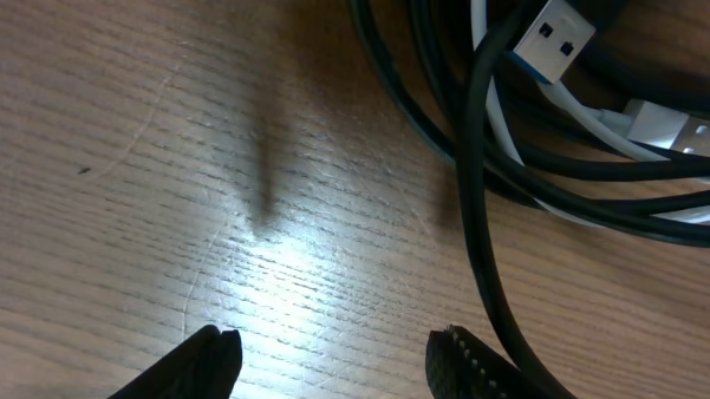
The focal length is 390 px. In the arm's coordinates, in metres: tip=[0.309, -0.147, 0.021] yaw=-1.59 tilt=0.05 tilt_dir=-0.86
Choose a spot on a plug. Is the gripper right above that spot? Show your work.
Plug: pixel (557, 37)
Spot straight below the gripper: (328, 277)
Gap right in the image: about 0.044 m
Gap up in the image: about 0.072 m
Image right, in the arm's axes = (cos(yaw), sin(yaw)) = (cos(-1.59), sin(-1.59)) = (-0.019, -1.000)
Image up, in the arm's axes = (-sin(yaw), cos(yaw)) = (1.000, -0.019)
Move = gap right * image right + gap up * image up = 0.044 * (-0.019, -1.000) + 0.072 * (1.000, -0.019) = (0.071, -0.045) m
Goal = tip + move = (0.309, -0.147) + (0.071, -0.045) = (0.380, -0.192) m
Length of the move = sqrt(0.071^2 + (-0.045)^2) = 0.084 m
Lined up (within 0.02 m)? 0.084 >= 0.02, so no
